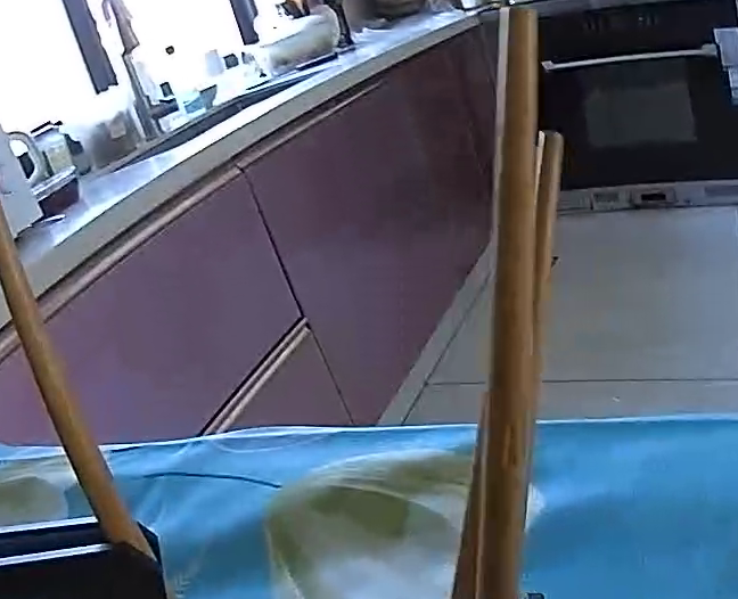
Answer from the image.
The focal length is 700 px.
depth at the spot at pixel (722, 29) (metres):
1.88
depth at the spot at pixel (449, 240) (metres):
1.97
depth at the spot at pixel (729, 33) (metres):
1.87
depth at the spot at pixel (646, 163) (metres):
2.23
